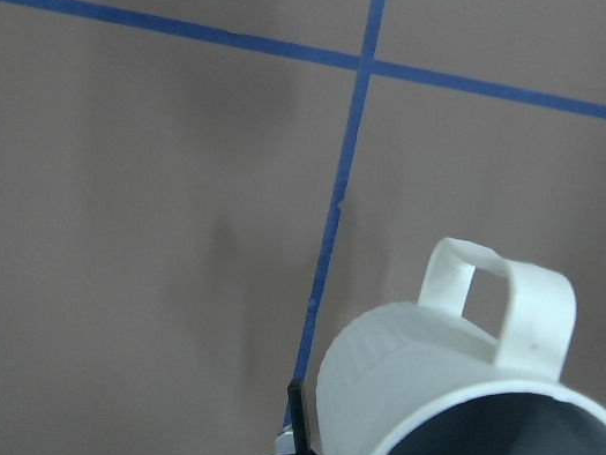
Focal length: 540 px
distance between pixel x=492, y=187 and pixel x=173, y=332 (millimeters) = 271
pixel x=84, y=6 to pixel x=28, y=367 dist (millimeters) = 272
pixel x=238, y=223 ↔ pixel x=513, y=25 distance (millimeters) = 245
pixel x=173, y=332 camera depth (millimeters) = 421
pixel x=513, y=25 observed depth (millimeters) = 382
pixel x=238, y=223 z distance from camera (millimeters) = 403
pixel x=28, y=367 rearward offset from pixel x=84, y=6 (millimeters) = 66
